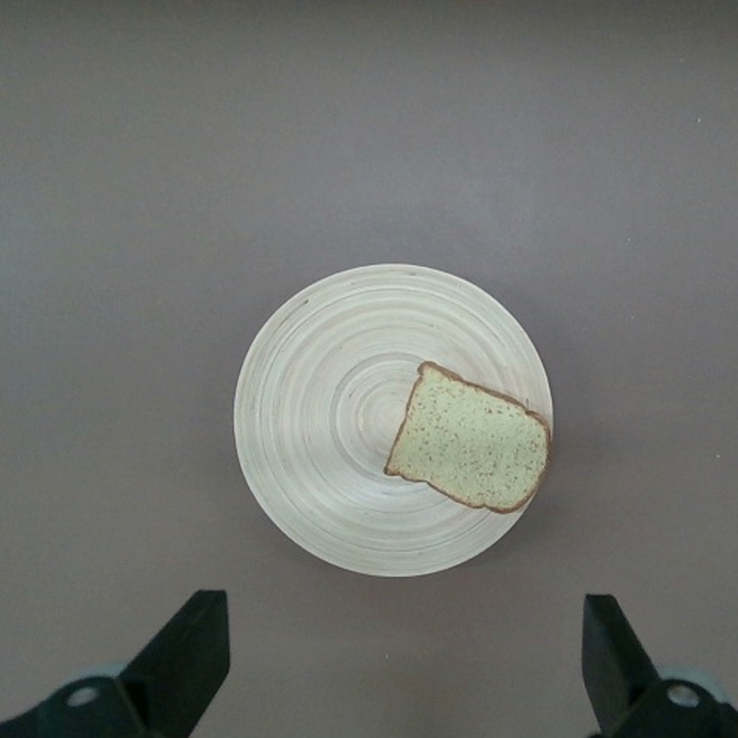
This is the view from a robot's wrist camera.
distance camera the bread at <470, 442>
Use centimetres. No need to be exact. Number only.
56
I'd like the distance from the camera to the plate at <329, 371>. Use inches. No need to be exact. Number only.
23
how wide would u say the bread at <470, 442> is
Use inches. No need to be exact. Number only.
5
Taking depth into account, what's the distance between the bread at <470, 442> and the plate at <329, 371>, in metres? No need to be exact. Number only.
0.15
